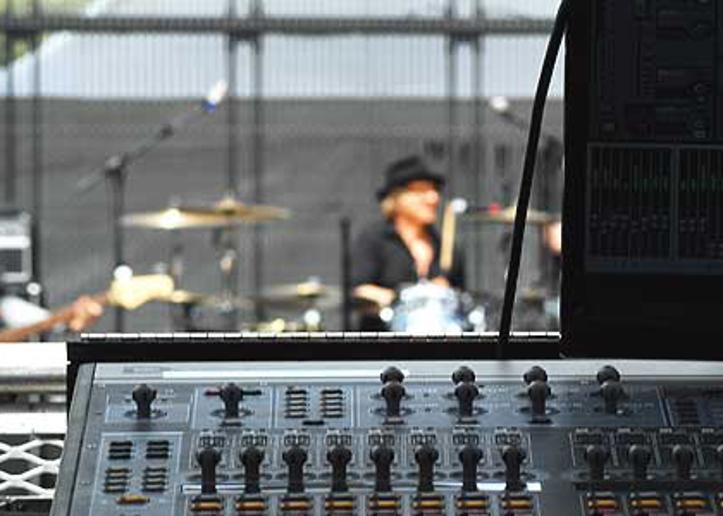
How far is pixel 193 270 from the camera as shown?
11957mm

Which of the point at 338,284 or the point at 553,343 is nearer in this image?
the point at 553,343

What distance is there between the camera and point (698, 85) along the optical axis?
1.42 metres

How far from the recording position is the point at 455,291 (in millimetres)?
8726

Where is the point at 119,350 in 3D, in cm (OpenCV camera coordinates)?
(-18, 7, 141)

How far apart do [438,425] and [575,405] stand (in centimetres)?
11

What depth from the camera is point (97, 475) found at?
1246mm

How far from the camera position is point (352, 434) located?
129cm

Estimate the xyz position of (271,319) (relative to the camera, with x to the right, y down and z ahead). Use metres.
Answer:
(-0.50, 0.34, 10.59)

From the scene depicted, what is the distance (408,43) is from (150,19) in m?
1.61

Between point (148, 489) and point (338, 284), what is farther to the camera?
point (338, 284)

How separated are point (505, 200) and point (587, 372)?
31.6ft

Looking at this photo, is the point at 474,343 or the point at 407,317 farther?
the point at 407,317

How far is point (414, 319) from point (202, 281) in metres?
4.05

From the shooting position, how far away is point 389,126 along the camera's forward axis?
12074 mm

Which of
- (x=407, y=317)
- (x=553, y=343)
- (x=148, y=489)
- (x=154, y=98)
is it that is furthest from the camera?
(x=154, y=98)

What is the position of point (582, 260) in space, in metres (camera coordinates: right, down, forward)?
(0.17, 0.00, 1.44)

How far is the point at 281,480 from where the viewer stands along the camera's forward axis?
4.04ft

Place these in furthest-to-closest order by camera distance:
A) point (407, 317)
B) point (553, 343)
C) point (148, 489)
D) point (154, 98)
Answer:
point (154, 98), point (407, 317), point (553, 343), point (148, 489)

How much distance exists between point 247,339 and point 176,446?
0.16 m

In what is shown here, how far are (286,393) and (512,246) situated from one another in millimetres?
257

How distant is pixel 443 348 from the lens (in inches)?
56.2

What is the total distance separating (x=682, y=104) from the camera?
56.1 inches
